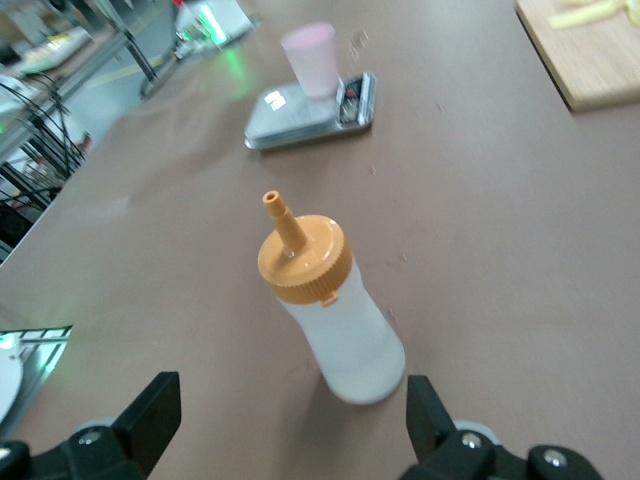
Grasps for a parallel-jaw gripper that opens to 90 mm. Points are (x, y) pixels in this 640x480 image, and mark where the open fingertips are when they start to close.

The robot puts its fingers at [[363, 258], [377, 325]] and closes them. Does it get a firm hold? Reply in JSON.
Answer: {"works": false, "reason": "finger_hits_object"}

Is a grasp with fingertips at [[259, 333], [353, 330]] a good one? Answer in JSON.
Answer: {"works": false, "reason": "slips"}

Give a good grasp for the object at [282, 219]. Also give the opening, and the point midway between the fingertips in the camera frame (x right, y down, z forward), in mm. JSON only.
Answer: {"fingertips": [[249, 237], [342, 226]], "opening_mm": 57, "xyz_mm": [-16, -5, 217]}

